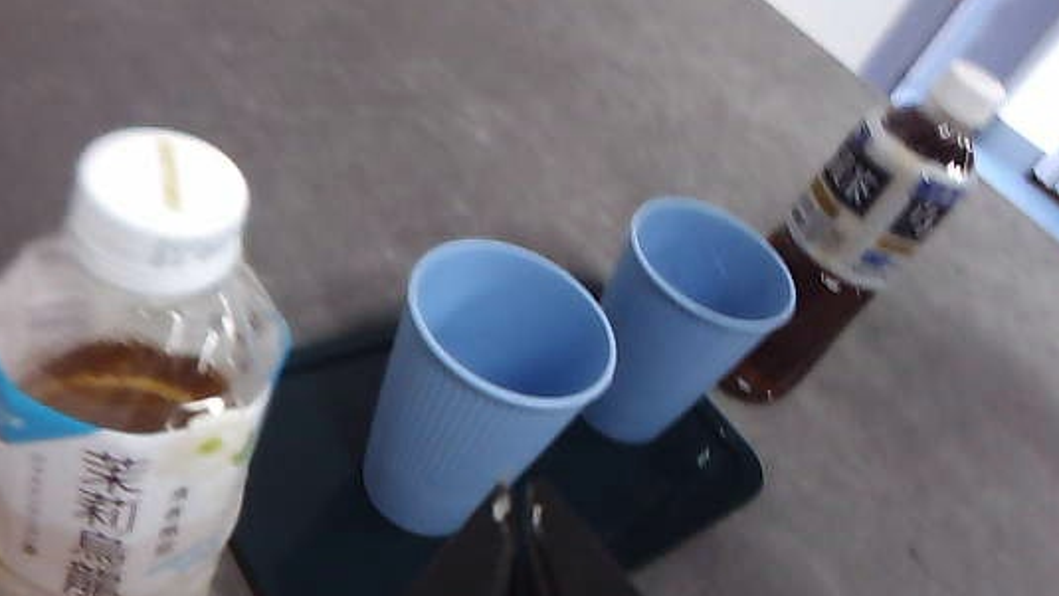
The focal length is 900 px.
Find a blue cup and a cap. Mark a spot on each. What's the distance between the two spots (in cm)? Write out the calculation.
Blue cup: at (503, 345), depth ≈ 38.6 cm
Cap: at (157, 210), depth ≈ 16.6 cm
Offset in the image plane ≈ 7.0 cm
Depth offset = 38.6 − 16.6 = 22.0 cm
Straight-line distance = √(offset in the image plane² + depth offset²) = √(7.0² + 22.0²) = 23.1 cm
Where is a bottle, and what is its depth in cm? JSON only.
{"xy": [131, 343], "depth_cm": 17.9}
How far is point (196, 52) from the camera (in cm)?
57.2
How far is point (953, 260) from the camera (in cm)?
77.6
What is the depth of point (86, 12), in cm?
55.7
